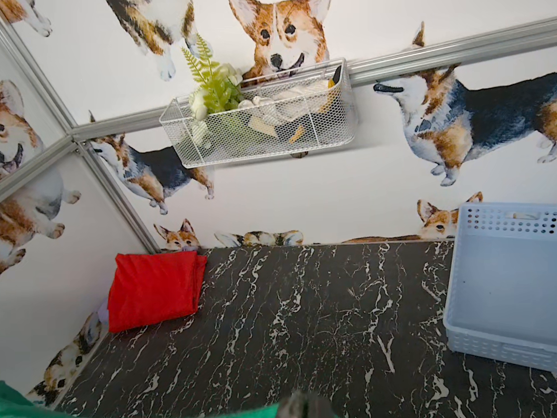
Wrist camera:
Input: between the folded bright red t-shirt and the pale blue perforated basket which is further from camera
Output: the folded bright red t-shirt
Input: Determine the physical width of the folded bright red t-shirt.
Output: 26.0 cm
